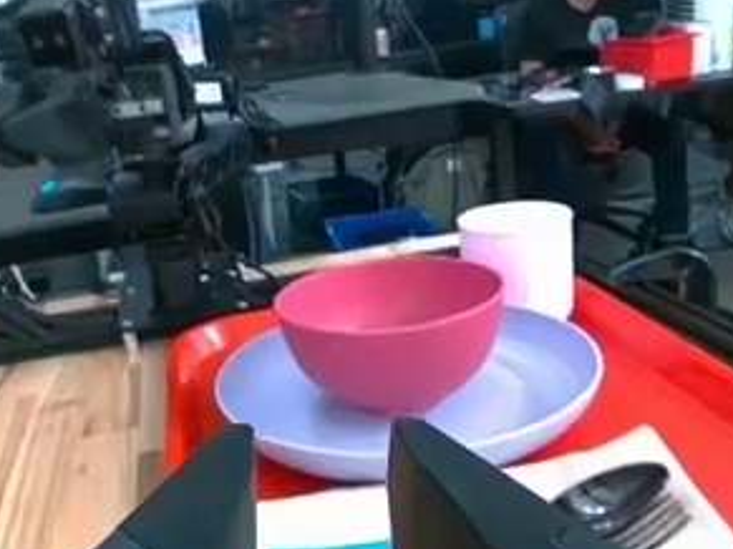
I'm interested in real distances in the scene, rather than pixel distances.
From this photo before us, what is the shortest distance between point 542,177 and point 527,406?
119.22 inches

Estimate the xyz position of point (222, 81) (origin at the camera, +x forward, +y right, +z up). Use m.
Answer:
(0.857, -0.153, 0.202)

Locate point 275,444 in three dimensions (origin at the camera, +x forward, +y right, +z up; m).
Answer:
(0.460, -0.052, -0.097)

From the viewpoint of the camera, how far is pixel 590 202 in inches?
142.78

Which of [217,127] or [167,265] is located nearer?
[167,265]

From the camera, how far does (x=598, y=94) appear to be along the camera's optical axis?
2.84 m

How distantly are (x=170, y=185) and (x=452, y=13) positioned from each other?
3.34 meters

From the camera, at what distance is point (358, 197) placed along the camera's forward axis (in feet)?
12.38

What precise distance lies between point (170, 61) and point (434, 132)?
0.58 m

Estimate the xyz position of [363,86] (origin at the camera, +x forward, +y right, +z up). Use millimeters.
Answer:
(1431, -10, 320)

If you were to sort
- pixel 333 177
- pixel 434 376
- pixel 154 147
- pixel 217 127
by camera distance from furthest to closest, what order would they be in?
pixel 333 177, pixel 217 127, pixel 154 147, pixel 434 376

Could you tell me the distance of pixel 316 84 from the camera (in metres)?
1.59

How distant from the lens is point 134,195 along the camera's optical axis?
2.323 feet

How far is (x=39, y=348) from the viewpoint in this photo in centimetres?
72.5

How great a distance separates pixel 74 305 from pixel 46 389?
0.19m

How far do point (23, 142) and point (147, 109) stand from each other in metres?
0.12

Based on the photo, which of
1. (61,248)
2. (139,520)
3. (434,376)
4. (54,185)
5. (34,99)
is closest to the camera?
(139,520)

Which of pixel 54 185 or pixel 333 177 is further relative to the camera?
pixel 333 177

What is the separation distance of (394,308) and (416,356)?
0.12 m

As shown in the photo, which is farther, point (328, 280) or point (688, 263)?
point (688, 263)

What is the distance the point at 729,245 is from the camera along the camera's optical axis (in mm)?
3998

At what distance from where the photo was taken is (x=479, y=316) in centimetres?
49.4

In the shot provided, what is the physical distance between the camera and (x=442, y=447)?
0.317ft
